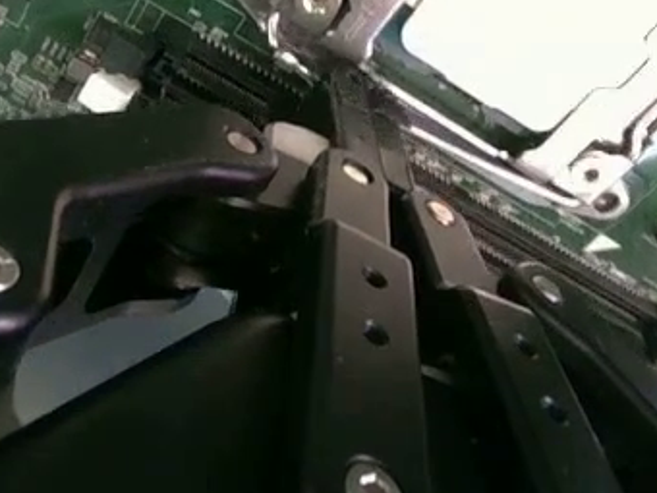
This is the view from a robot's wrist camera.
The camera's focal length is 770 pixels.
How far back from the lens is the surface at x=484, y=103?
0.156 m
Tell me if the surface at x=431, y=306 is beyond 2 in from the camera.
Yes
